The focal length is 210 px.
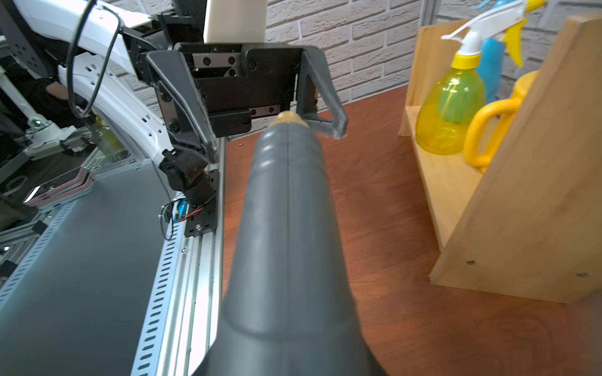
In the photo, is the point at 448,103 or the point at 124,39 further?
the point at 448,103

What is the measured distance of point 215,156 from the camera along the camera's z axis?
0.426ft

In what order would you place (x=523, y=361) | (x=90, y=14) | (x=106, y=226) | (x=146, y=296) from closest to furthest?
(x=523, y=361) → (x=90, y=14) → (x=146, y=296) → (x=106, y=226)

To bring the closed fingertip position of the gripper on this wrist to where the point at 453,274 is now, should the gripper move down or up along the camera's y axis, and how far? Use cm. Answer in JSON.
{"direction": "down", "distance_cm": 6.2}

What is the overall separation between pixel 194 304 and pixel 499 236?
438 millimetres

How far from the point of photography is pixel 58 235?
56.4cm

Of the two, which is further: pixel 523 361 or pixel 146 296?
pixel 146 296

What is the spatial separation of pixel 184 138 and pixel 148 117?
0.332 meters

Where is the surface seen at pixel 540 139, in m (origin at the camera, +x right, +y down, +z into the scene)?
(0.181, -0.030, 0.152)

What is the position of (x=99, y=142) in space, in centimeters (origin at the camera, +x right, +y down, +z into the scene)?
(-67.5, -14.0, 74.5)

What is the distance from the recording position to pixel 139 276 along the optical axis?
1.385 ft

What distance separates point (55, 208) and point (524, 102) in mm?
1027

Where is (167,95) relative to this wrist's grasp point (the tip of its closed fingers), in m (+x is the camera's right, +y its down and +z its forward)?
(-0.082, -0.106, 0.045)

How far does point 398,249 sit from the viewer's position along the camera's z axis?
1.148ft

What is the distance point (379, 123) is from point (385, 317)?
0.468 m

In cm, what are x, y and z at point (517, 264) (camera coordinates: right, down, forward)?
(26.4, 8.6, 24.4)

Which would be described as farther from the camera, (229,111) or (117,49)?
(117,49)

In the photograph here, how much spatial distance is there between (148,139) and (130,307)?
0.289 meters

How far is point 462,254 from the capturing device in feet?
0.844

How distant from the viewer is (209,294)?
1.212ft

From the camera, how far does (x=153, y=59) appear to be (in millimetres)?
133

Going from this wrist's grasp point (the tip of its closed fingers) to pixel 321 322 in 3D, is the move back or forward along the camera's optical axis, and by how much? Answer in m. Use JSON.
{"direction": "back", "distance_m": 0.046}

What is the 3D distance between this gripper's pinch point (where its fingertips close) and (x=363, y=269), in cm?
28.3

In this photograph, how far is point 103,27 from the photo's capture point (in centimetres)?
26.3

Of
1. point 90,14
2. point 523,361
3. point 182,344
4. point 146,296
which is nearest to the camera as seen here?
point 523,361

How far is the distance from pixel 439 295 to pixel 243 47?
37.1 cm

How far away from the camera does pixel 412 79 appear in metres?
0.459
